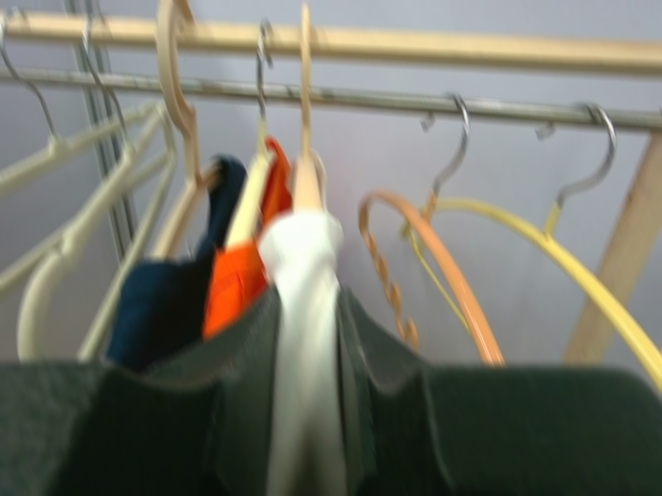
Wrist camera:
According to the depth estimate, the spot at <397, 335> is fifty-seven centimetres from the camera.
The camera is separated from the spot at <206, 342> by nine centimetres.
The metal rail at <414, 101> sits twenty-three centimetres from the camera.
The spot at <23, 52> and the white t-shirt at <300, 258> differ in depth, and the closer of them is the white t-shirt at <300, 258>.
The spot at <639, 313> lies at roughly forty-two centimetres from the camera.
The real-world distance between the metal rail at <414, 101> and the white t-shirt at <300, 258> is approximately fourteen centimetres.
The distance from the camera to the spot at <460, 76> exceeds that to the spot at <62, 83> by fourteen centimetres.
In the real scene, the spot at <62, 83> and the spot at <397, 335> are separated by forty-eight centimetres, point to point.
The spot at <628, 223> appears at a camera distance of twenty-four centimetres.
